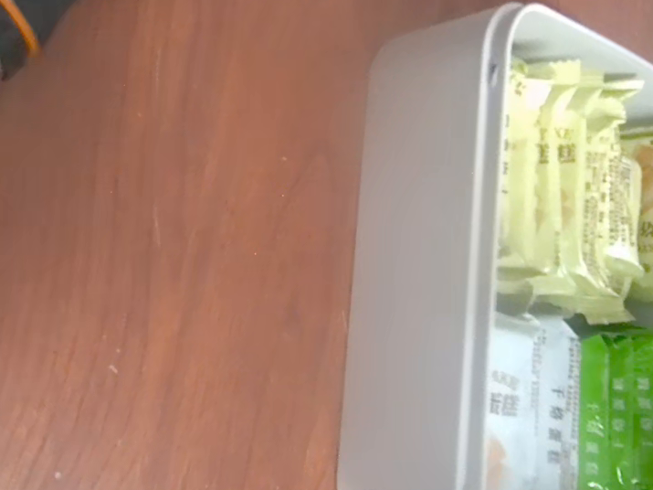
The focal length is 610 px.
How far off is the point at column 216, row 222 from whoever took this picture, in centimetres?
About 20.1cm from the camera.
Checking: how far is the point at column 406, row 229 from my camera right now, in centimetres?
Depth: 22.9cm.
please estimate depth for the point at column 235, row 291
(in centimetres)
It's 20.8cm away.
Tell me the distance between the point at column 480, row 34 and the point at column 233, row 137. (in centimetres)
Around 9.2cm.
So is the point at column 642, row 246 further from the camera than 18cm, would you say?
yes
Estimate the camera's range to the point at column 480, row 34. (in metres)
About 0.215m.
